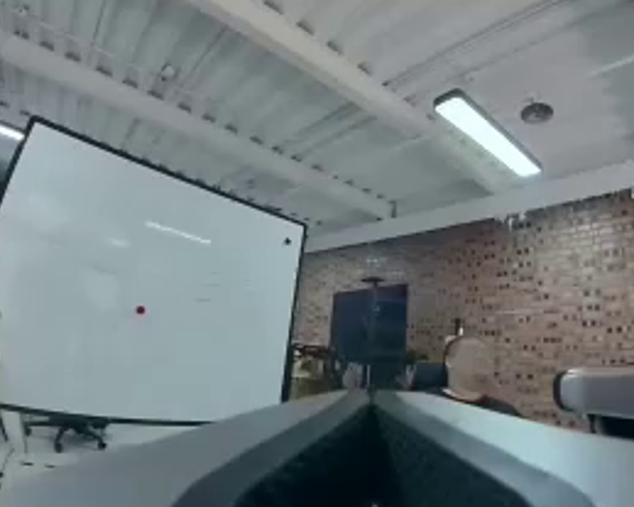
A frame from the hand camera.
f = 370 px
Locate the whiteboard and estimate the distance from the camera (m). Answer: (133,280), 1.45m
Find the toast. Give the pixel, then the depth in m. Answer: No toast in view.
